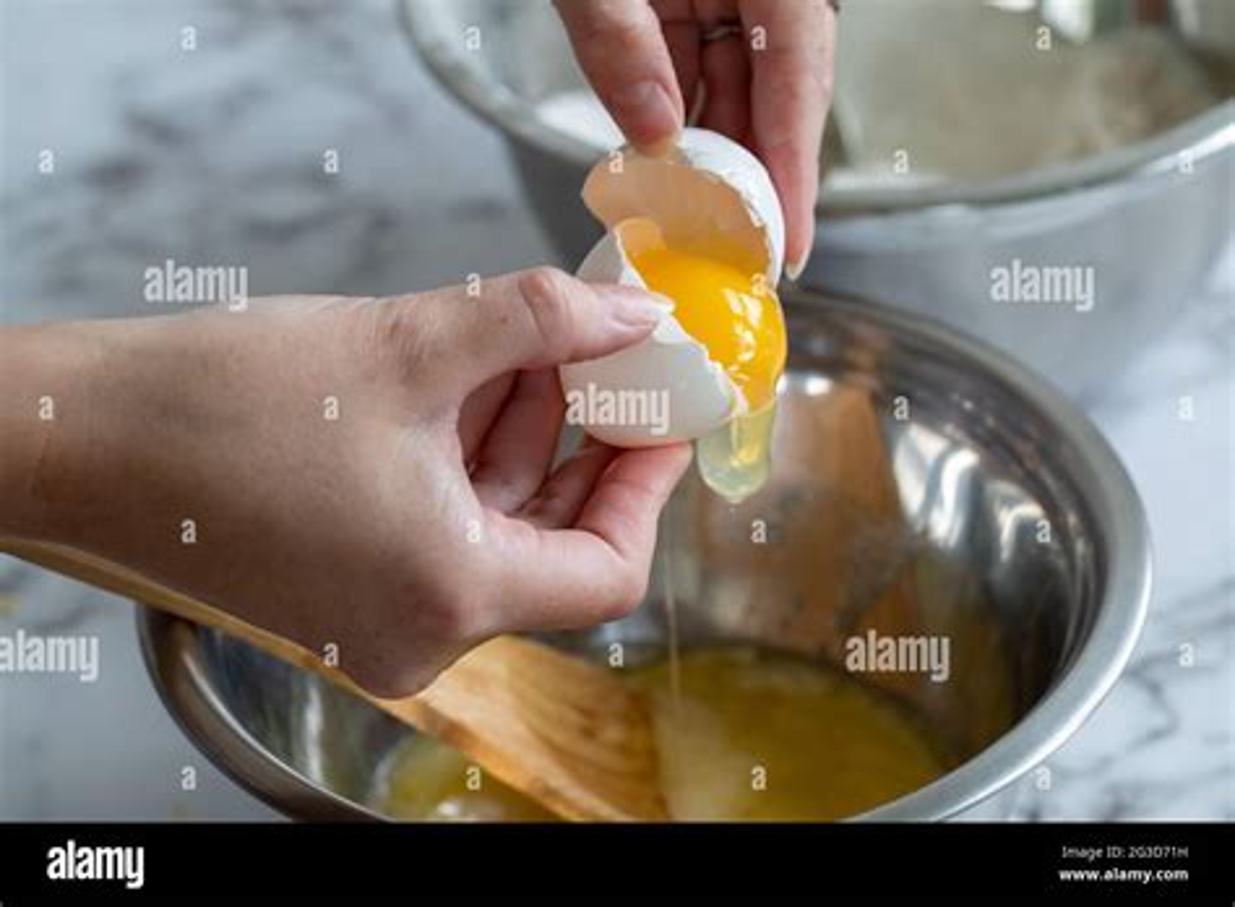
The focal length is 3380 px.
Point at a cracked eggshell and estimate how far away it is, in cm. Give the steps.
Pixel: (650, 363)
Endpoints: (605, 235), (673, 441)
Span in pixels = √((673 − 605)² + (441 − 235)²) = 217 px
Physical span ≈ 5.1 cm
Distance from the camera = focal length × physical span ÷ span in pixels = 3380 × 5.1 ÷ 217 = 79.4 cm
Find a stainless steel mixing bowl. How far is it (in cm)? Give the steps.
Pixel: (952, 538)
Endpoints: (178, 718), (1132, 499)
Span in pixels = √((1132 − 178)² + (718 − 499)²) = 979 px
Physical span ≈ 26.1 cm
Distance from the camera = focal length × physical span ÷ span in pixels = 3380 × 26.1 ÷ 979 = 90.1 cm
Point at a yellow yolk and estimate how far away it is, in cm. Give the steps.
Pixel: (730, 347)
Endpoints: (702, 256), (759, 486)
Span in pixels = √((759 − 702)² + (486 − 256)²) = 237 px
Physical span ≈ 5.7 cm
Distance from the camera = focal length × physical span ÷ span in pixels = 3380 × 5.7 ÷ 237 = 81.3 cm
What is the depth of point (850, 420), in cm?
93.7
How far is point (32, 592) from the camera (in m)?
0.963
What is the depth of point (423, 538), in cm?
74.1
